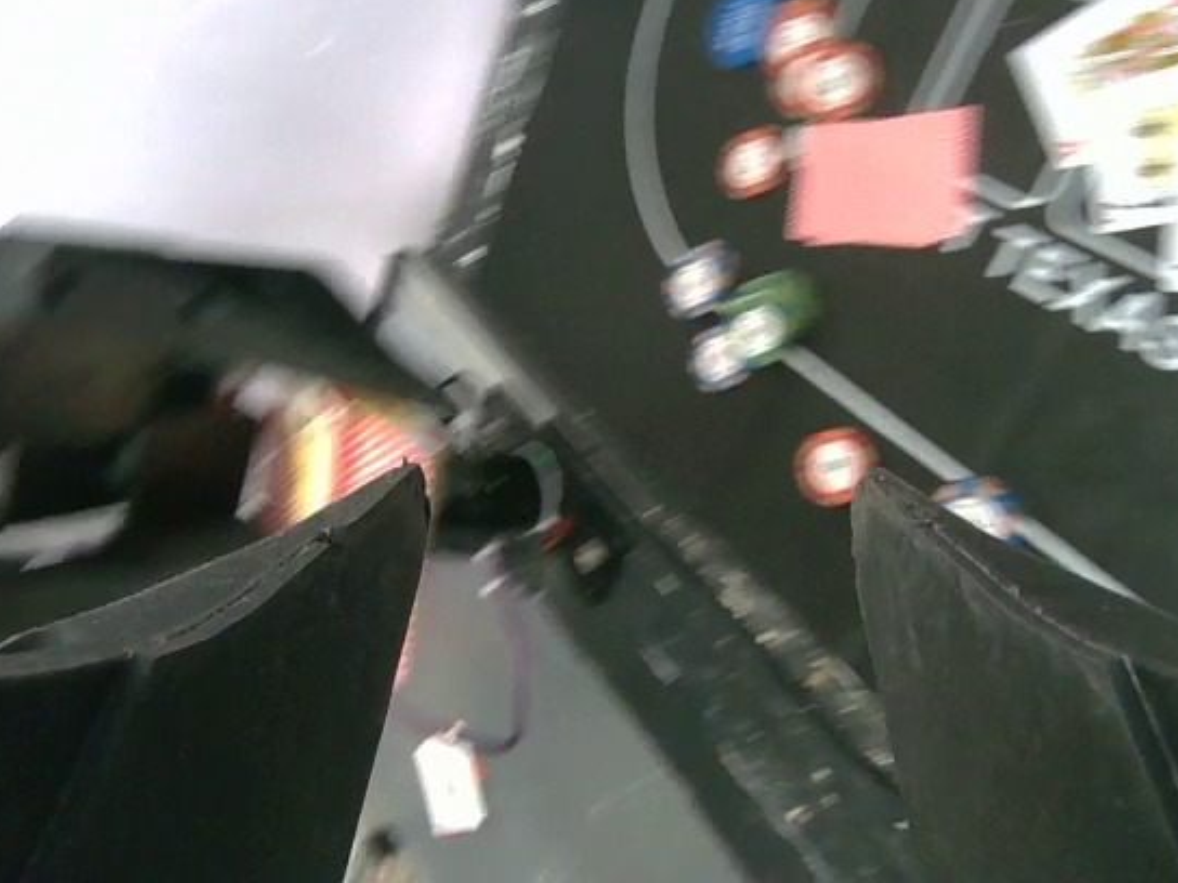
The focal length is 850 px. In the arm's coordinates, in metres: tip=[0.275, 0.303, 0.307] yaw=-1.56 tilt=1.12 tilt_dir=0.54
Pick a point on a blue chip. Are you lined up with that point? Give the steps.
Blue chip: pixel (737, 27)
Where the gripper would land if lowered straight down: (1150, 432)
Gap right in the picture ≈ -0.213 m
Gap up in the picture ≈ 0.235 m
Picture right, in the arm's axes = (cos(yaw), sin(yaw)) = (cos(-1.56), sin(-1.56)) = (0.011, -1.000)
Picture up, in the arm's axes = (-sin(yaw), cos(yaw)) = (1.000, 0.011)
Move = gap right × picture right + gap up × picture up = -0.213 × (0.011, -1.000) + 0.235 × (1.000, 0.011) = (0.233, 0.216) m
Target = tip + move = (0.275, 0.303) + (0.233, 0.216) = (0.508, 0.519) m
Distance to move = √(0.233² + 0.216²) = 0.318 m
Lined up (within 0.02 m)? 0.318 ≥ 0.02, so no
